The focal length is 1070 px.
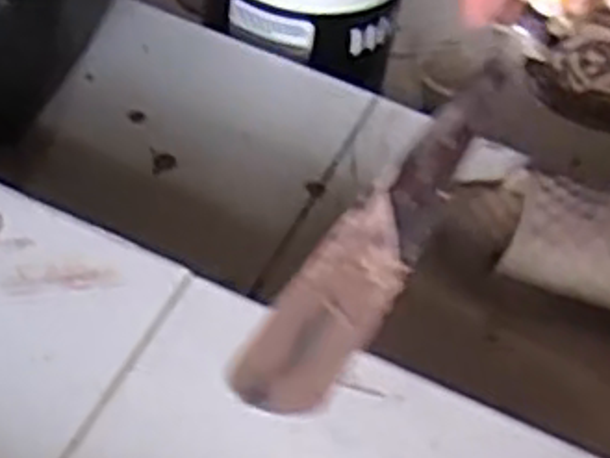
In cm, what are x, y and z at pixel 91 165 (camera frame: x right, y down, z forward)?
(-14.7, -4.4, 73.4)

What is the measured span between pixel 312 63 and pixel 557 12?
24.53 inches

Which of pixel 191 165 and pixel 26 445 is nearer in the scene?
pixel 26 445

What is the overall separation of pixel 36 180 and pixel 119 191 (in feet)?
0.18

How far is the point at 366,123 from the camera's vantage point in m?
0.79

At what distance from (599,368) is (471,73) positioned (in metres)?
0.34

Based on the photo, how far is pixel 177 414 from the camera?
47.2cm

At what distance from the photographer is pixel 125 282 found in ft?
1.69

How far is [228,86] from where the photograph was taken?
80.2 cm

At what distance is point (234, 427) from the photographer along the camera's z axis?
0.47 meters

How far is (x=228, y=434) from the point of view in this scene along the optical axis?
0.47 metres

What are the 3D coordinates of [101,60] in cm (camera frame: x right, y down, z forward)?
(-15.2, -12.6, 79.0)

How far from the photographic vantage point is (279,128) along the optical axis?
2.564 feet

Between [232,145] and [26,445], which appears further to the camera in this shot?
[232,145]

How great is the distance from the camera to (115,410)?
0.47 meters

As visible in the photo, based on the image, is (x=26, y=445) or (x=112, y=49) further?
(x=112, y=49)

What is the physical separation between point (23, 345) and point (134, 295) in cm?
5.6

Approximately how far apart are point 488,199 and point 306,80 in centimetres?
17.9

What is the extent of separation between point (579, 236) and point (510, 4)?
428mm

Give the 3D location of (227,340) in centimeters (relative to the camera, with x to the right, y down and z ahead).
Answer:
(-3.6, 5.1, 49.7)

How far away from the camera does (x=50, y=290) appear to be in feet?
1.67
